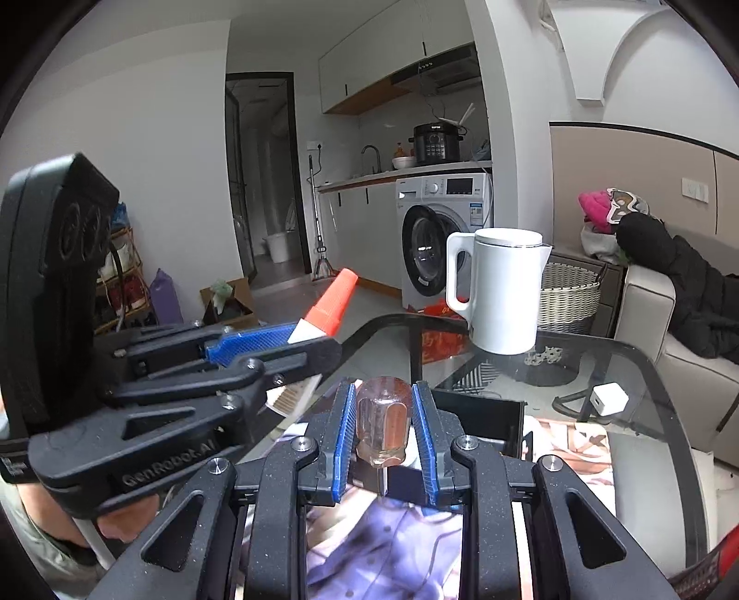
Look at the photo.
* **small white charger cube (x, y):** (610, 399)
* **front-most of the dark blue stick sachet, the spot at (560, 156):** Dark blue stick sachet not found
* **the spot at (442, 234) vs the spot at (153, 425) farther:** The spot at (442, 234)
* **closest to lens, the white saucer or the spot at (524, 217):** No white saucer visible
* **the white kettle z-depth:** 47.9 cm
